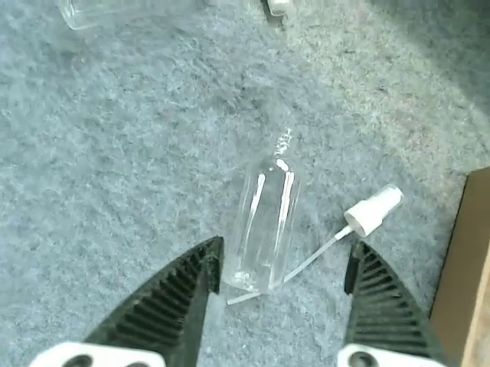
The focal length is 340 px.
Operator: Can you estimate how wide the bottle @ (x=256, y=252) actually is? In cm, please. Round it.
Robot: Around 4 centimeters, I'd say.
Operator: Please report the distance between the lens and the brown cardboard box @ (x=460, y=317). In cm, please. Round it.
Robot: Roughly 23 centimeters from the viewpoint.
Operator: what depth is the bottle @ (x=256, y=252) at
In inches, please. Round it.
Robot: Approximately 10 inches.
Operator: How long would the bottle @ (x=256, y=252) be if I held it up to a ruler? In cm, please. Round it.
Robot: Roughly 11 centimeters at its longest.
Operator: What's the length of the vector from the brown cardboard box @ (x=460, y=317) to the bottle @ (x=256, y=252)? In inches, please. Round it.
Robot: About 6 inches apart.
